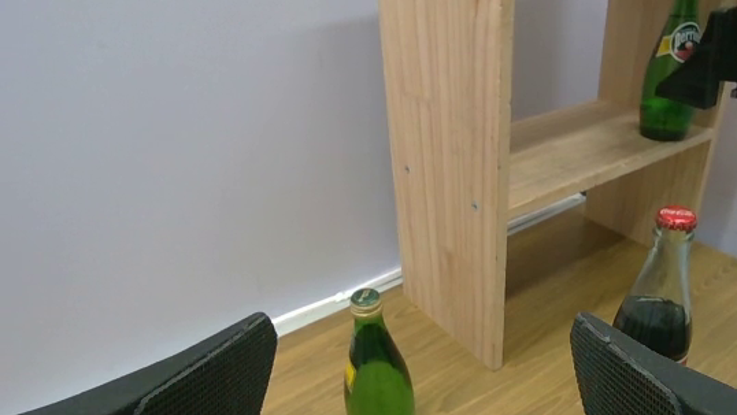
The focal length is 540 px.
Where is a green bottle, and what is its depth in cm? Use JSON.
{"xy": [378, 392], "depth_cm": 50.1}
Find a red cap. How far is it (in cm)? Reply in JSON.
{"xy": [677, 218], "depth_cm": 37.0}
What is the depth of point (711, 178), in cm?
88.1
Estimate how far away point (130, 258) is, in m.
0.596
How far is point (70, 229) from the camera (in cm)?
54.8
